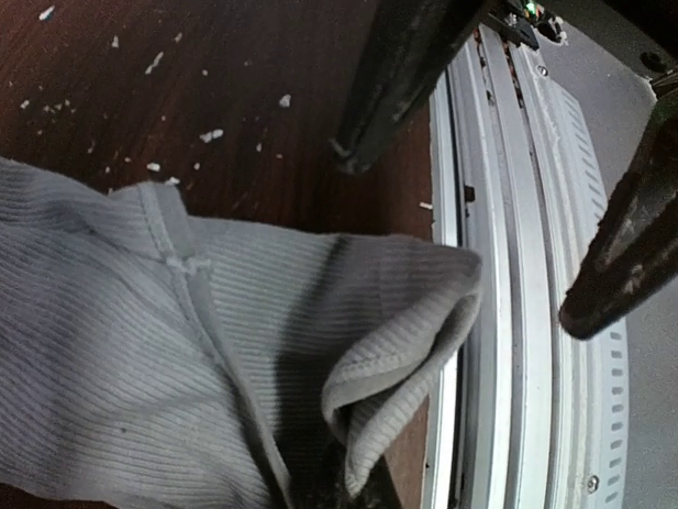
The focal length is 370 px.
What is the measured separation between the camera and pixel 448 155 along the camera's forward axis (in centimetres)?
18.4

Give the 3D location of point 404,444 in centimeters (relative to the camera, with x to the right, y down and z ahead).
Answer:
(2.2, 6.3, 11.1)

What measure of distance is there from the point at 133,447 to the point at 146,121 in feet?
0.325

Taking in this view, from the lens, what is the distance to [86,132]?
0.322 feet

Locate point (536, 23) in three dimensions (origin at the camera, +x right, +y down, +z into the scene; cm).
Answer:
(18.0, -21.6, 26.3)

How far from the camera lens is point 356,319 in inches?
3.75

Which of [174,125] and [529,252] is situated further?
[529,252]

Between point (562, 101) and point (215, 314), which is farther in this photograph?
point (562, 101)

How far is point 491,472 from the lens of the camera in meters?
0.122

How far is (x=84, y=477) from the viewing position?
64mm

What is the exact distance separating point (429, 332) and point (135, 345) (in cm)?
6.8

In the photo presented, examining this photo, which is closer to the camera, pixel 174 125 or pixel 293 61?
pixel 174 125

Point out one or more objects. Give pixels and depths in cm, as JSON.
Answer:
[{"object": "metal rail", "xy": [507, 324], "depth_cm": 14.5}, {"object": "cloth", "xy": [121, 377], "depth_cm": 7.1}]

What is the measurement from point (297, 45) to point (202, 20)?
0.043 metres

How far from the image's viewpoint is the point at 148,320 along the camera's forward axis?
0.075m

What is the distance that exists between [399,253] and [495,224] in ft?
0.282

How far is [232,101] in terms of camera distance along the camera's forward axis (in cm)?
12.3

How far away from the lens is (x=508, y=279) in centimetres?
15.3
